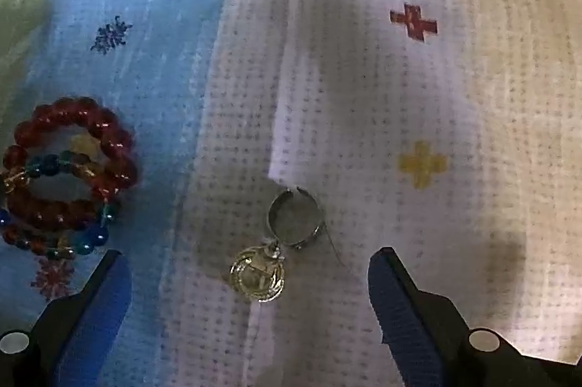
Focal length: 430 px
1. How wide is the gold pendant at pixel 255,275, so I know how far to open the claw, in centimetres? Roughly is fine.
roughly 2 centimetres
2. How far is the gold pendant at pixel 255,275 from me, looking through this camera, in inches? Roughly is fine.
roughly 6 inches
